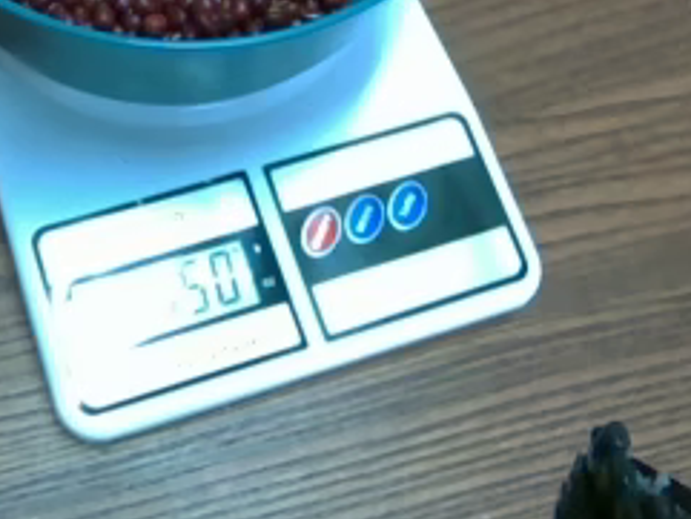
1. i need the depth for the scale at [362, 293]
From the viewpoint of this photo, the scale at [362, 293] is 28.6 centimeters away.
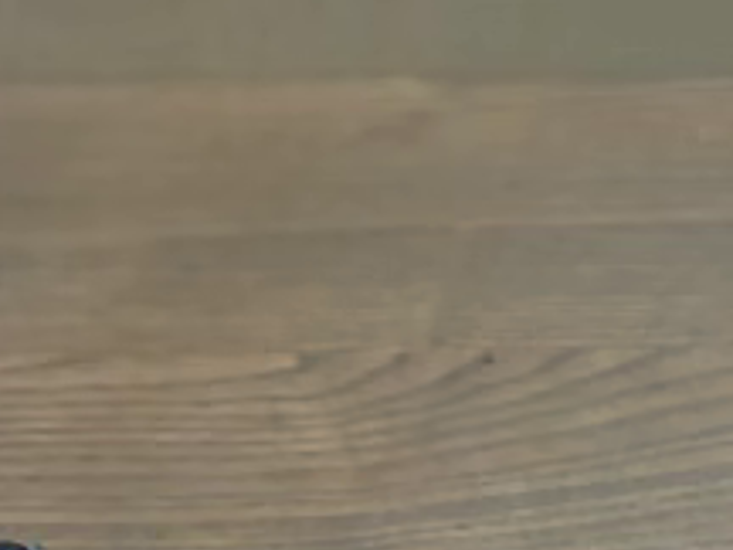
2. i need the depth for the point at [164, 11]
From the viewpoint of this photo, the point at [164, 11] is 62.3 centimeters away.
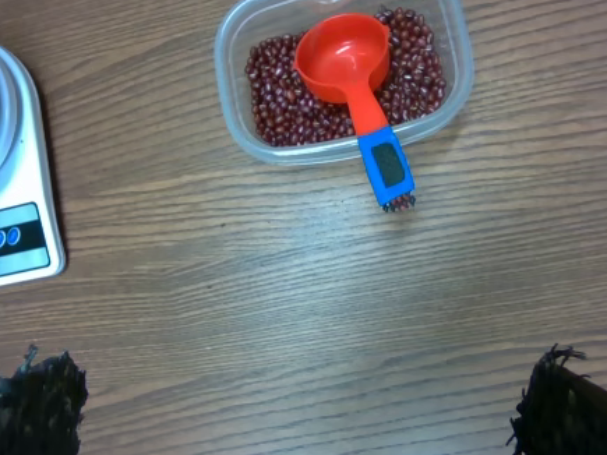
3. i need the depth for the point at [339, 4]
From the viewpoint of this photo, the point at [339, 4] is 30.6 centimeters away.
